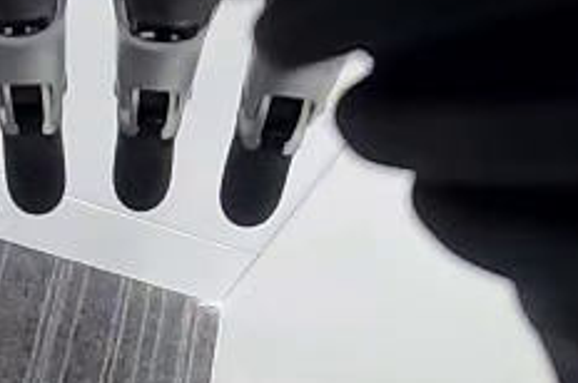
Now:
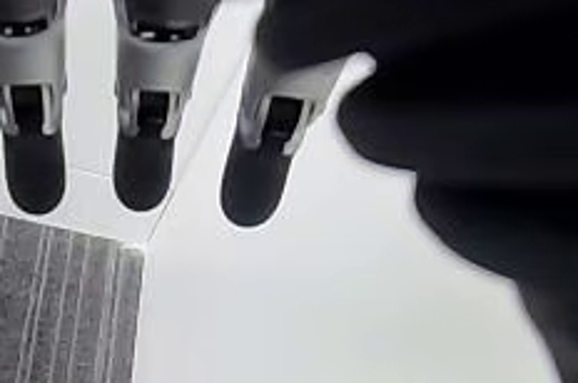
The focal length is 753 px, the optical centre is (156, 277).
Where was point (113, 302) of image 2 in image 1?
[187, 357]
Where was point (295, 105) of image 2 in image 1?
on the gripper
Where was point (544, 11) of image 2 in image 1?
on the gripper
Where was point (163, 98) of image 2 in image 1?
on the gripper
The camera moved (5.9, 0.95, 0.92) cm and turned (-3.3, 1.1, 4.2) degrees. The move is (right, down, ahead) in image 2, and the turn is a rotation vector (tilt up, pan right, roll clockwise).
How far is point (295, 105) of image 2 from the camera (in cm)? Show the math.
In image 1: it moves with the camera, so can't triangulate
Depth ~ 13.1 cm
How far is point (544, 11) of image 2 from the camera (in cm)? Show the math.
In image 1: it moves with the camera, so can't triangulate
Depth ~ 6.2 cm
